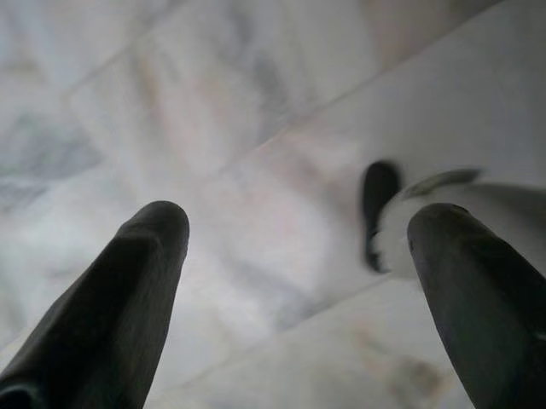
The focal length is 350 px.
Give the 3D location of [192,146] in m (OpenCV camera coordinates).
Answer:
(-0.160, -0.098, 0.647)

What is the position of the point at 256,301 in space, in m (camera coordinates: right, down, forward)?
(-0.042, 0.202, 0.681)

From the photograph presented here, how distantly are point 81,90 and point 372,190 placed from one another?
1.913 feet

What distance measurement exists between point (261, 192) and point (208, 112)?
17.7cm

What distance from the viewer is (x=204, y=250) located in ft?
2.218

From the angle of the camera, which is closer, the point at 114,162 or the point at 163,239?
the point at 163,239

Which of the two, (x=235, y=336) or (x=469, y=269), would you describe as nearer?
(x=469, y=269)

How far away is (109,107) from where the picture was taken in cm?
65.5

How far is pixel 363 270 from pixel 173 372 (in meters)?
0.460

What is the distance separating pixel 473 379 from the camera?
0.231 ft

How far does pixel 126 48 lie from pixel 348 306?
0.640 meters

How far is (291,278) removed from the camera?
665 mm

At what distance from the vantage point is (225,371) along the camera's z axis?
71.3 centimetres

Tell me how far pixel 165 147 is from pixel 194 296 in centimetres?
30.2

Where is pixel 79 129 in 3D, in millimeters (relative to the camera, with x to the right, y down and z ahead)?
(-388, -137, 669)

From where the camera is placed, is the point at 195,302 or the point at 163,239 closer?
the point at 163,239

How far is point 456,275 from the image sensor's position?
7.6 centimetres

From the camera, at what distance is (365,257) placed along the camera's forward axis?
64.2 centimetres

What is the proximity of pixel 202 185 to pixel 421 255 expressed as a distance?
0.591 m

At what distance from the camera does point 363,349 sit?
2.194 feet

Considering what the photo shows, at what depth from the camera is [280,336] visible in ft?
2.251
